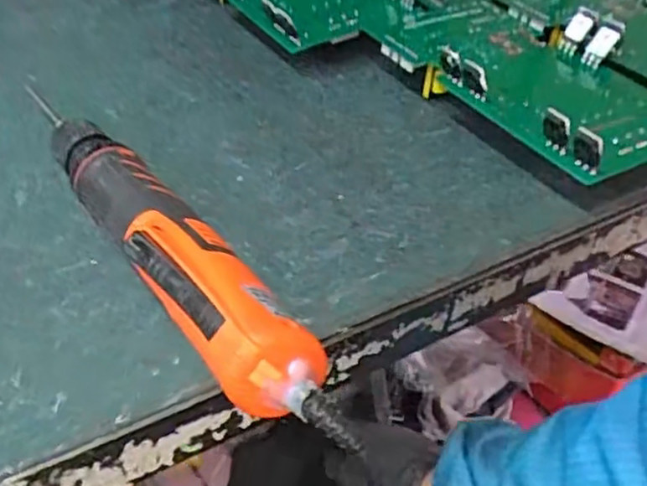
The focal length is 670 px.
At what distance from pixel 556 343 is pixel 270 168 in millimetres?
434

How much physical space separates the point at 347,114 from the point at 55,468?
0.320 metres

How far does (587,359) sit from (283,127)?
0.438 metres

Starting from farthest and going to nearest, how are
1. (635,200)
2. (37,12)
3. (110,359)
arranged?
1. (37,12)
2. (635,200)
3. (110,359)

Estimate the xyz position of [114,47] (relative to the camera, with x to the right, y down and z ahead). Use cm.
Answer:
(-17.9, -16.8, 57.8)

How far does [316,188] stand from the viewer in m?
0.423

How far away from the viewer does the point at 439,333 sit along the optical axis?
36.4 centimetres

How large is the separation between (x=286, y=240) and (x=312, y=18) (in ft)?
0.876

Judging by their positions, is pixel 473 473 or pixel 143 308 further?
pixel 473 473

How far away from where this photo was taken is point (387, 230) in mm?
389

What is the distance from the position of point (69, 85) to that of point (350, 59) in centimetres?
22.6

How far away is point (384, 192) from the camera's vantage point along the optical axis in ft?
1.370

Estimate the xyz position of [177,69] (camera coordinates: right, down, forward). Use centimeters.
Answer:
(-11.9, -14.0, 54.7)

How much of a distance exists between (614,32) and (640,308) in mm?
335

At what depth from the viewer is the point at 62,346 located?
12.43 inches

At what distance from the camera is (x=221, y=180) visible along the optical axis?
1.404ft

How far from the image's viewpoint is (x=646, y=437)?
335 millimetres

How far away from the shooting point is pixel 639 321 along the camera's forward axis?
2.273 feet

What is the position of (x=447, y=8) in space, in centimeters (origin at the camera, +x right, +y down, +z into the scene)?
(10.7, -20.2, 58.2)

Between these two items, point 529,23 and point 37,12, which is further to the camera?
point 37,12

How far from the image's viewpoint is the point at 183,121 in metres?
0.483

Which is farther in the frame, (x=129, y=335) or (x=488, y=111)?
(x=488, y=111)

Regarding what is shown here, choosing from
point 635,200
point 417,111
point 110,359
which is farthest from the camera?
point 417,111
